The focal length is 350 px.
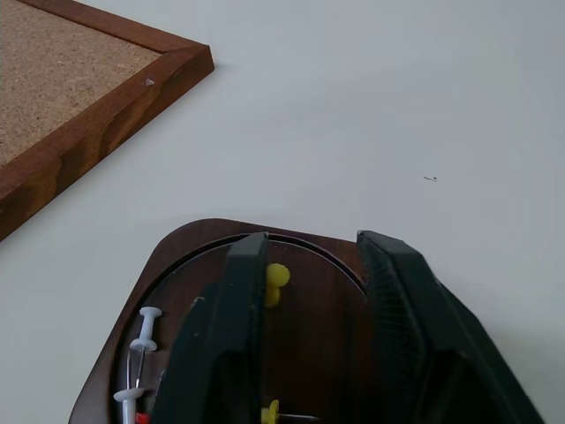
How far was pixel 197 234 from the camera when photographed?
0.416ft

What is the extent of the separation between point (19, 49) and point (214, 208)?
0.584 ft

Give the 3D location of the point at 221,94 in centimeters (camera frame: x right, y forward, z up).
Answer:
(-3.1, 19.7, 6.7)

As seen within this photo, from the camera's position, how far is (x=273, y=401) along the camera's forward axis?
0.308 feet

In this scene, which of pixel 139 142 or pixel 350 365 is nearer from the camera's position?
pixel 350 365

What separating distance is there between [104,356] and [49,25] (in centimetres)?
23.2

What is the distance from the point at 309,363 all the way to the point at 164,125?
0.459ft

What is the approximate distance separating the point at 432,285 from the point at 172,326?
3.10 inches

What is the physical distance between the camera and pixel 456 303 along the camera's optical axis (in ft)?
0.22

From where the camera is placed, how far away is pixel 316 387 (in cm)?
9.7

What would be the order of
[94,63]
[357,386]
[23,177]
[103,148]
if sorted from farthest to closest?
[94,63], [103,148], [23,177], [357,386]

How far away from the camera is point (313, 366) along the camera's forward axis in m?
0.10

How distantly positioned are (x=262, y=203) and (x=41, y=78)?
0.15 m

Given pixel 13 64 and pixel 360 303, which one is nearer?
pixel 360 303

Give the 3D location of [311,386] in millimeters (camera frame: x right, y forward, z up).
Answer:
(10, 98, -49)

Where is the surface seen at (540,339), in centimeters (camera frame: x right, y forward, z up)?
(8.8, 11.4, -4.2)

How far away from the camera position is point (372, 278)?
0.09 meters

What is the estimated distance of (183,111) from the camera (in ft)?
0.62

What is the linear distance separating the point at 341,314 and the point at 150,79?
15.2cm

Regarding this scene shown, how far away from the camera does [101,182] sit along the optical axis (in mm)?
162

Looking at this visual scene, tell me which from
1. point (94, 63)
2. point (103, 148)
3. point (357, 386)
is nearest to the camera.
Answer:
point (357, 386)

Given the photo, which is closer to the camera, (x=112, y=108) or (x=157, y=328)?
(x=157, y=328)

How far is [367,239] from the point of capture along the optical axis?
9.7 cm
